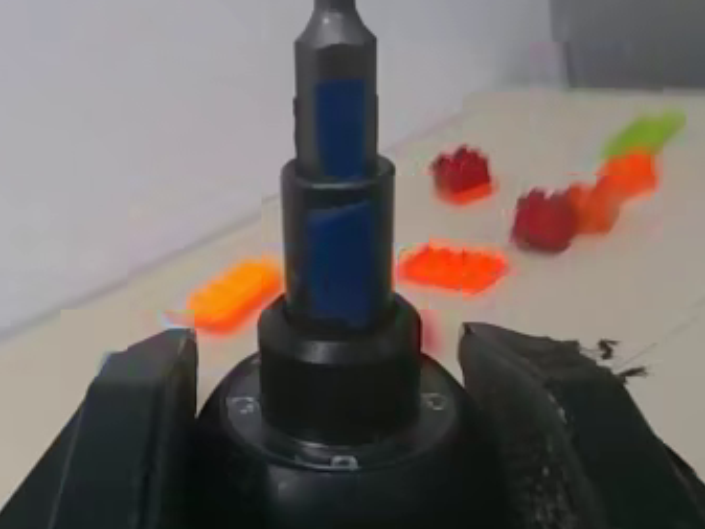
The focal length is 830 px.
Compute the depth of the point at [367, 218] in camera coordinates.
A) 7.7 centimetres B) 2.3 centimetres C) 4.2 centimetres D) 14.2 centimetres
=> A
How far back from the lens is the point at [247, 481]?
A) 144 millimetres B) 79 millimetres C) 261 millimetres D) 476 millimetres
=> B
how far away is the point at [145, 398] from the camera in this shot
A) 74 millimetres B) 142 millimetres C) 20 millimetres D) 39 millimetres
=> A
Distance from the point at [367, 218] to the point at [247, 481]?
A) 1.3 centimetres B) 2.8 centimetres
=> B
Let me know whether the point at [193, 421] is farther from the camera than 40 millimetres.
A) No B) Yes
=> B
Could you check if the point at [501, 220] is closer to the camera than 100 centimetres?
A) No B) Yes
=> B
